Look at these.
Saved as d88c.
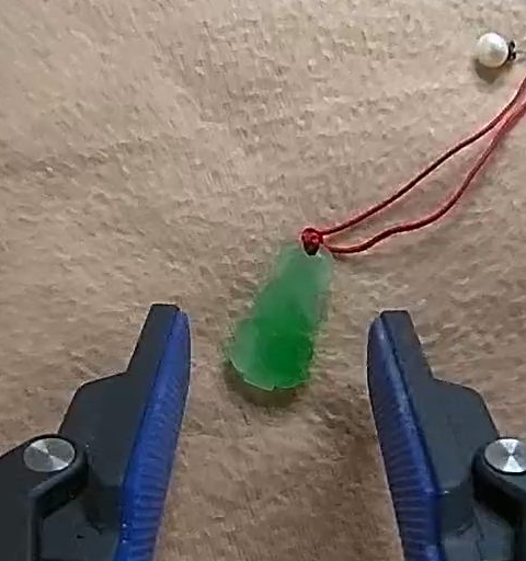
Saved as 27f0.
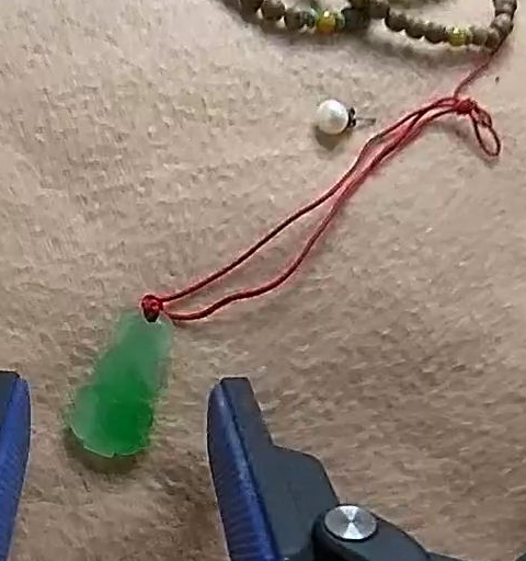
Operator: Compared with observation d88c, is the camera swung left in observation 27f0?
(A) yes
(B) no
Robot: (B)
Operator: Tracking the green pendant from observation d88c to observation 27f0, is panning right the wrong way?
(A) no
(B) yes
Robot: (B)
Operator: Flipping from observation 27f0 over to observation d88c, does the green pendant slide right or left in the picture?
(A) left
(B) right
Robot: (B)
